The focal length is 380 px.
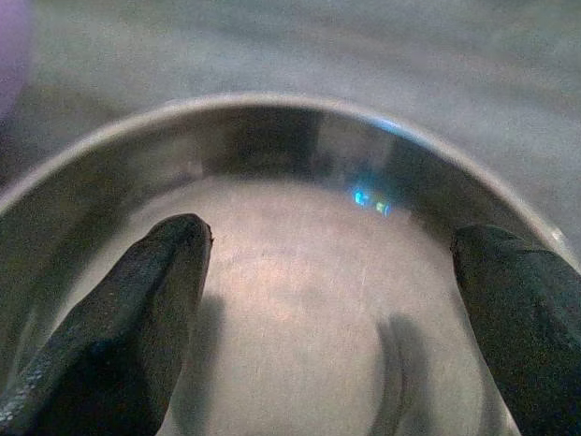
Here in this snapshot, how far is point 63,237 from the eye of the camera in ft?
0.383

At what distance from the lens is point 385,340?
11.5 centimetres

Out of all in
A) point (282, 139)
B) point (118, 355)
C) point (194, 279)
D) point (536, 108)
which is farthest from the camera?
point (536, 108)

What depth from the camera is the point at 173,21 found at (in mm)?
214

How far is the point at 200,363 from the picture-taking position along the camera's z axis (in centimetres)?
11.1

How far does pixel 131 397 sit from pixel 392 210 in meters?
0.107

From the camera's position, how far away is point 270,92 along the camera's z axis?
184 millimetres

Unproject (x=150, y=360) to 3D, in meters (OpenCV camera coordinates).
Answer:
(-0.024, 0.024, 0.064)

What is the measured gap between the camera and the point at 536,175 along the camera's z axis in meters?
0.161

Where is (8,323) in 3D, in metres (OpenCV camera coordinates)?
(-0.078, 0.029, 0.105)

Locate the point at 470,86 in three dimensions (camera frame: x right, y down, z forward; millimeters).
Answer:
(97, -71, 202)

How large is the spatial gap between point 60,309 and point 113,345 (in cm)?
7.1

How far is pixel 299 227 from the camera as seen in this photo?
13.8cm

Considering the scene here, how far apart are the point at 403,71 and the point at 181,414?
0.628ft

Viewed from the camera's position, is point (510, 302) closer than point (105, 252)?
Yes

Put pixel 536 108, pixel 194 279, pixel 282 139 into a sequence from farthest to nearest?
1. pixel 536 108
2. pixel 282 139
3. pixel 194 279

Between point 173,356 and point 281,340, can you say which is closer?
point 173,356

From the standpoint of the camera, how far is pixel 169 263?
7.3 centimetres

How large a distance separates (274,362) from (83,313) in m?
0.063

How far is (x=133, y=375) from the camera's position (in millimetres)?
61

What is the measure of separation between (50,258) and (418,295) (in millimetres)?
115

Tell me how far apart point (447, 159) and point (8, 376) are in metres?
0.150
